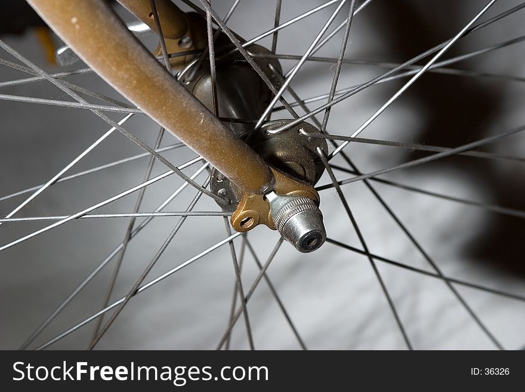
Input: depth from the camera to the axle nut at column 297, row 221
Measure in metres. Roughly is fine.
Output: ~0.34 metres
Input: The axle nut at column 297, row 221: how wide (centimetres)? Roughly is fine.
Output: ~2 centimetres
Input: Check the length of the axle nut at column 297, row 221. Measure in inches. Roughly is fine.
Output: ~1 inch
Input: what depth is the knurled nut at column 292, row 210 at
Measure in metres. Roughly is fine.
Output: ~0.34 metres
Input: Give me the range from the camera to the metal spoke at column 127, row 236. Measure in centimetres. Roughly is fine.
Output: ~45 centimetres
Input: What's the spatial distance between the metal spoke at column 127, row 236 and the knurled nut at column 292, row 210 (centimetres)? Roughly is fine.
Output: ~13 centimetres
